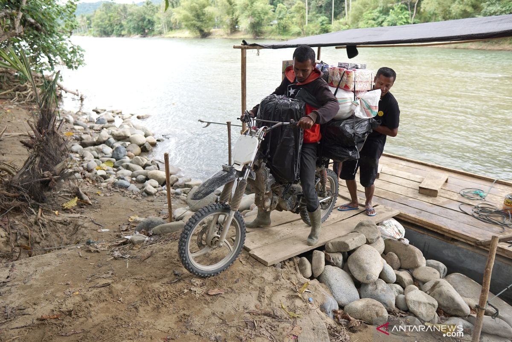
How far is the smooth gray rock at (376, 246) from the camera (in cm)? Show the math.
Edge pixels: (370, 243), (382, 253)
Physical size ≈ 17.5 cm
Apparent size = √((382 − 370)² + (253 − 243)²) = 16 px
Focal length ≈ 370 px
Distance = focal length × physical size ÷ apparent size = 370 × 17.5 ÷ 16 = 404.7 cm
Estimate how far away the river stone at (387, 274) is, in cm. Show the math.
Edge pixels: (382, 269), (396, 280)
Physical size ≈ 19.0 cm
Apparent size = √((396 − 382)² + (280 − 269)²) = 18 px
Distance = focal length × physical size ÷ apparent size = 370 × 19.0 ÷ 18 = 390.6 cm
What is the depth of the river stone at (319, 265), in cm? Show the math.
Edge pixels: (316, 250), (316, 277)
Physical size ≈ 27.7 cm
Apparent size = 277 − 250 = 27 px
Distance = focal length × physical size ÷ apparent size = 370 × 27.7 ÷ 27 = 379.6 cm
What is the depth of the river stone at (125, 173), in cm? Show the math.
Edge pixels: (116, 172), (131, 173)
Physical size ≈ 33.8 cm
Apparent size = √((131 − 116)² + (173 − 172)²) = 15 px
Distance = focal length × physical size ÷ apparent size = 370 × 33.8 ÷ 15 = 833.7 cm
